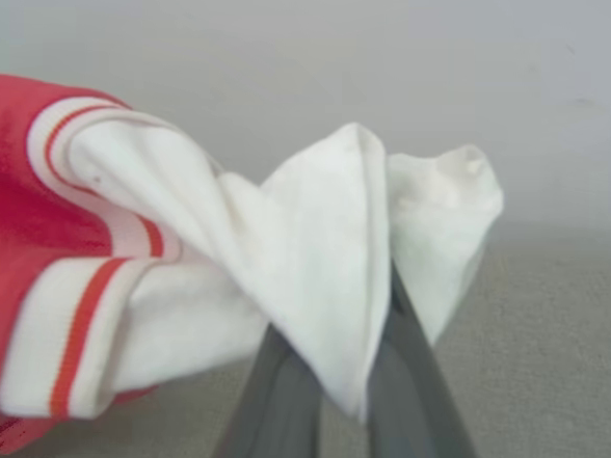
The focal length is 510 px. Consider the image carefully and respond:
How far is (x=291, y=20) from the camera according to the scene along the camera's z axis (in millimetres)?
479

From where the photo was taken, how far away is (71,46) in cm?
56.2

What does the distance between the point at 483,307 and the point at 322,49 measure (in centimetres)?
29.3

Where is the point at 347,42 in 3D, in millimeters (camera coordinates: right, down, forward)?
(40, -181, 480)

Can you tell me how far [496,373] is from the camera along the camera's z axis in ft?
1.022

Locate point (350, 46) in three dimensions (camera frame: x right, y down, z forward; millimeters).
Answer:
(44, -177, 482)

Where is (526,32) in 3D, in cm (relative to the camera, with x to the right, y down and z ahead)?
(19.7, -17.6, 43.2)

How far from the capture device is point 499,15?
0.428m

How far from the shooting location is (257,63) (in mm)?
519

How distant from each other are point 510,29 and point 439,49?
0.215 feet

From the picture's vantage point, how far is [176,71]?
1.804 feet

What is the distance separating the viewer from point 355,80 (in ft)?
1.656

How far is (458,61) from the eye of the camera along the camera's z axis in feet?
1.525

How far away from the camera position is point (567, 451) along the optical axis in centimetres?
27.5

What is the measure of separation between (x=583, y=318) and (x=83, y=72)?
55.9cm
